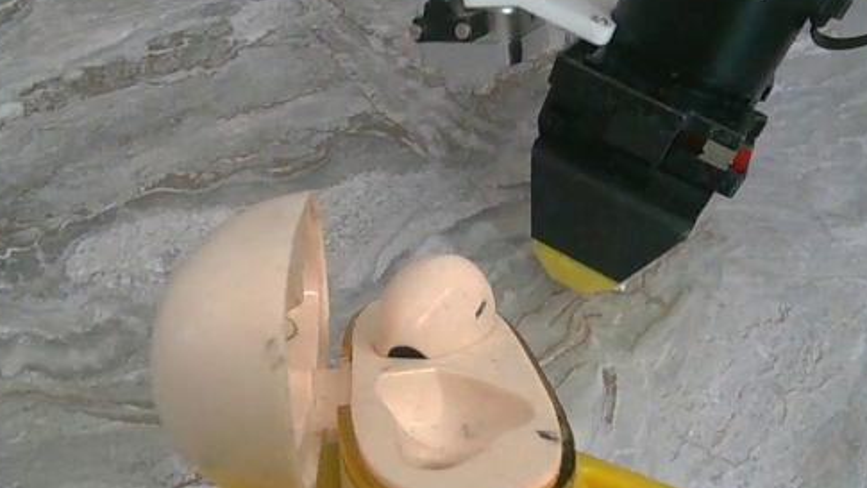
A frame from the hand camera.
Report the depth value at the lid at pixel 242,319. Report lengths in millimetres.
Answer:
Its depth is about 60mm.
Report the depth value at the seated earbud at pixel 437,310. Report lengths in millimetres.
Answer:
Its depth is about 72mm.
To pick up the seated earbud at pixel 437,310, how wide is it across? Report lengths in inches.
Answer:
0.5in wide.
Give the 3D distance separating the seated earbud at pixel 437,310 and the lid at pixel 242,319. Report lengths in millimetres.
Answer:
I get 21mm.
